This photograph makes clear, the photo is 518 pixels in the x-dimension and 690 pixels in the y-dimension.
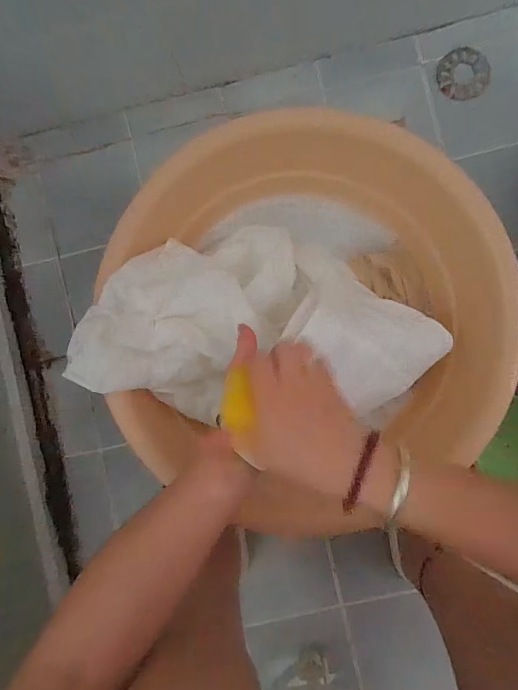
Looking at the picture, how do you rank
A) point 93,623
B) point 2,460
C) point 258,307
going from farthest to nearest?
point 2,460 > point 258,307 > point 93,623

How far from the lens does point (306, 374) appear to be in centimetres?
30.3

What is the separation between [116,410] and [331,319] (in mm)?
251

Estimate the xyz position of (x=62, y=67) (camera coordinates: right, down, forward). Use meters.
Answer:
(-0.264, -0.374, 0.508)

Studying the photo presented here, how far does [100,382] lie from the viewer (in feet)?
1.323

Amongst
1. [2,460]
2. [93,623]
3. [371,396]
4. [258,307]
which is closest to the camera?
[93,623]

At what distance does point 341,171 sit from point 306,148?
51 mm

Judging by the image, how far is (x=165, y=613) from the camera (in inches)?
10.80

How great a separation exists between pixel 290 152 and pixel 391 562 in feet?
1.892

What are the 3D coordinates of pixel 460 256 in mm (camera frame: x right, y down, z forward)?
(236, -104, 442)

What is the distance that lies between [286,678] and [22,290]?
2.292 ft

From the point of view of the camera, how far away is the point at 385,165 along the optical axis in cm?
44.2

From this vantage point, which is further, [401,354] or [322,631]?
[322,631]

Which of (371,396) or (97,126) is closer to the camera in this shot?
(371,396)

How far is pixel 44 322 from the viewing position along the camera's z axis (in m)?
0.584

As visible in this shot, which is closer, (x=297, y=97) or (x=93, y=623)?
(x=93, y=623)

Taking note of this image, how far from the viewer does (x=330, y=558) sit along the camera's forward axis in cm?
56.6

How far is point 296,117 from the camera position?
1.412 ft

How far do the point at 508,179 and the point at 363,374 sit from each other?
433mm

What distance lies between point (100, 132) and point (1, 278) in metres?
0.265

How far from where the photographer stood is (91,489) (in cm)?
58.2

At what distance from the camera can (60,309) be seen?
0.591 metres

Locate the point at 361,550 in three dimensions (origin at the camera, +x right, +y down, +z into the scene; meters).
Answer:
(0.154, 0.310, 0.569)
